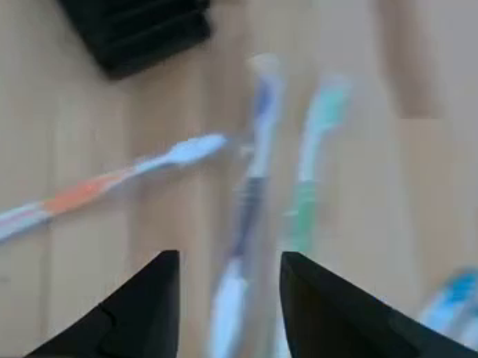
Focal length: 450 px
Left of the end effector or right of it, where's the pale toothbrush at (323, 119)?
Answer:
right
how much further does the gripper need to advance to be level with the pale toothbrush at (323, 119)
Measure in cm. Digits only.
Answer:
18.5
